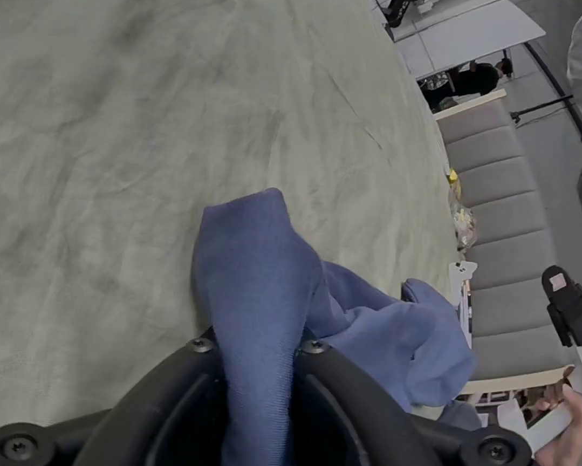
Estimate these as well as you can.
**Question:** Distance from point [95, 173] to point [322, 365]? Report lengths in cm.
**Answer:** 9.0 cm.

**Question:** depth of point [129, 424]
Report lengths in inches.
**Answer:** 2.1 in.

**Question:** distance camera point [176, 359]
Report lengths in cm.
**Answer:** 8.2 cm.

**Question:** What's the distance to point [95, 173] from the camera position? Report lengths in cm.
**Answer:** 8.1 cm.

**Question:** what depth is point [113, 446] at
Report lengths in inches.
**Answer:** 1.8 in.

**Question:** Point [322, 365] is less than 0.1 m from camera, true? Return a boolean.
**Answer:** True

